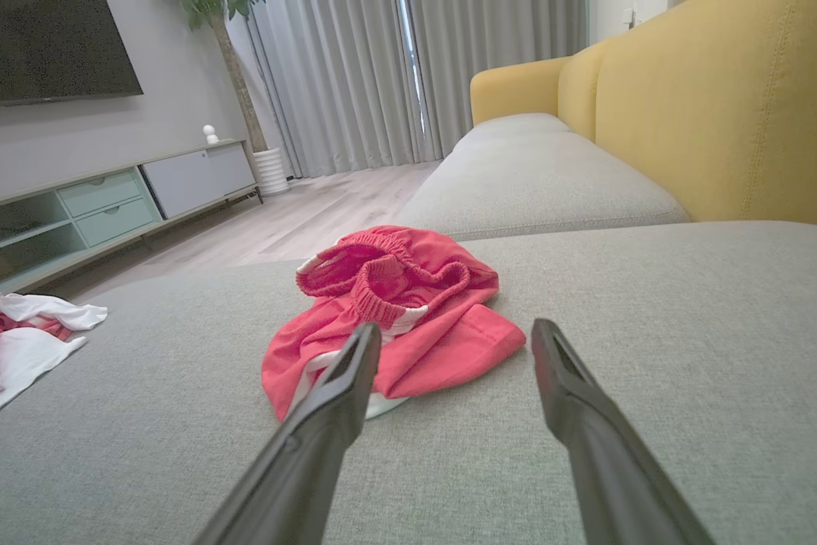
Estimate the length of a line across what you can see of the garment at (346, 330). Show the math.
Actual size: about 19.2 cm
Endpoints: (263, 361), (496, 276)
Apparent size = sqrt((496 - 263)^2 + (361 - 276)^2) = 248 px
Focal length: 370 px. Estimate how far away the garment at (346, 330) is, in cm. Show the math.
Depth = focal length * actual size / apparent size = 370 * 19.2 / 248 = 28.6 cm
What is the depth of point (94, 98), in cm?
207.8
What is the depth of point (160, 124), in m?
2.501
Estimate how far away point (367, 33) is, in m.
3.279
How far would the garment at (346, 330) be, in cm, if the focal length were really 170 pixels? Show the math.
Depth = focal length * actual size / apparent size = 170 * 19.2 / 248 = 13.2 cm
